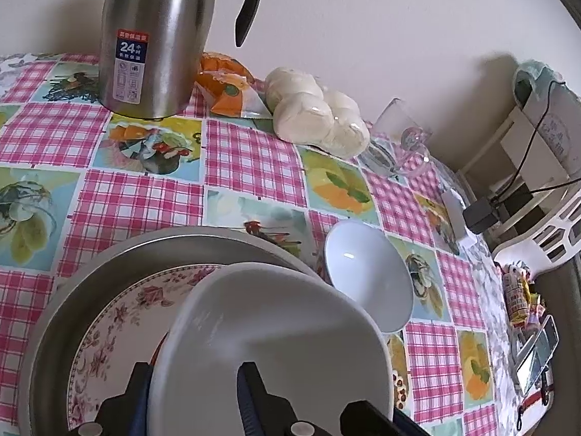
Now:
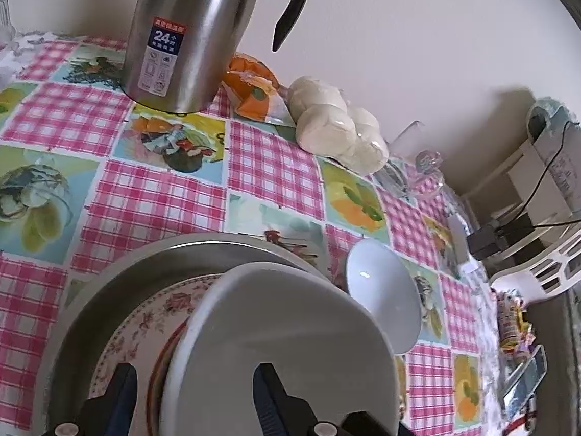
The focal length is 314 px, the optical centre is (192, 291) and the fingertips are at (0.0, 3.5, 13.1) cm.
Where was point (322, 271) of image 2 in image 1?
[305, 260]
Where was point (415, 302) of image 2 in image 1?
[407, 280]
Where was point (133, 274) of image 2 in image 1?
[107, 272]
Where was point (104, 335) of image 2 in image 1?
[81, 331]
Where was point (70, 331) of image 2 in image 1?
[48, 330]
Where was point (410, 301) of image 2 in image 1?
[401, 279]
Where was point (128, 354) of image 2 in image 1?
[106, 347]
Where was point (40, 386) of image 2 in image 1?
[24, 383]
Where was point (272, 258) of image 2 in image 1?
[252, 254]
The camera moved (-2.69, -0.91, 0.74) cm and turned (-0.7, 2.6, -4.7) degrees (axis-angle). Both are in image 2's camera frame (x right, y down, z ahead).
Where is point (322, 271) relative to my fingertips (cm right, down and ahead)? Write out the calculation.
Same point in image 1: (305, 260)
Lens distortion: small
Without the rotation = (305, 260) rotated by (0.7, -2.6, 4.7) degrees = (292, 265)
Shift in x = 292 - 322 = -30 px
Pixels from centre = 292 - 192 = 100 px
Depth = (focal length * move right - pixels from centre * move ahead) / shift = (314 * (-2.69) - 100 * 0.74) / (-30) = (-844.66 - 74) / (-30) = -918.66 / (-30) = 30.6 cm
Right of the camera: about 13.4 cm
Down from the camera: about -2.1 cm
Offset = (right, down, depth) - fingertips = (13.4, -2.1, 30.6) - (0.0, 3.5, 13.1) = (13.4, -5.6, 17.5) cm
Is that point where the fingertips would close? no
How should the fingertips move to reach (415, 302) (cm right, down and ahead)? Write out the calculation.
Same point in image 1: (407, 280)
Lens distortion: too large to triangulate
Depth by eye: about 26.3 cm
Right of the camera: about 22.9 cm
Down from the camera: about 1.1 cm
Offset = (right, down, depth) - fingertips = (22.9, 1.1, 26.3) - (0.0, 3.5, 13.1) = (22.9, -2.4, 13.2) cm
Is that point where the fingertips would close? no
